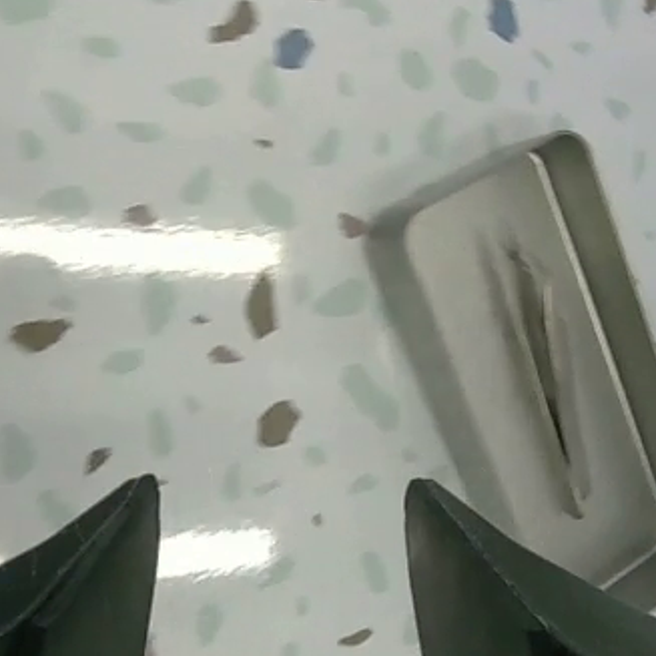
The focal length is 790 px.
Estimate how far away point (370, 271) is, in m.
0.302
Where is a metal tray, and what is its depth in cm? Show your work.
Pixel: (506, 285)
Edge pixels: (440, 426), (654, 352)
Size in pixels = sqrt((654 - 440)^2 + (426 - 352)^2) = 226 px
Actual size: about 9.6 cm
Depth = focal length * actual size / size in pixels = 790 * 9.6 / 226 = 33.6 cm
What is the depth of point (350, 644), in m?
0.321
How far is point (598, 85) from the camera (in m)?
0.325
